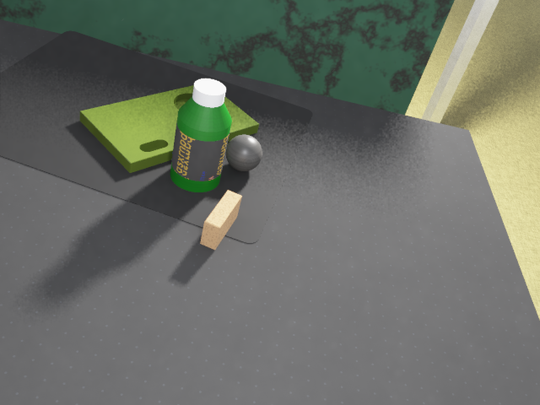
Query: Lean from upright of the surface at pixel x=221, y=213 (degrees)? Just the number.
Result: 90
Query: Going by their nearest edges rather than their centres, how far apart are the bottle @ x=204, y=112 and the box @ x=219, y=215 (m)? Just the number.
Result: 0.03
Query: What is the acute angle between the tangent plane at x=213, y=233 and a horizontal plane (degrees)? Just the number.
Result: 90
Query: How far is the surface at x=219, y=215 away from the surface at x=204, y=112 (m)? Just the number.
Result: 0.10
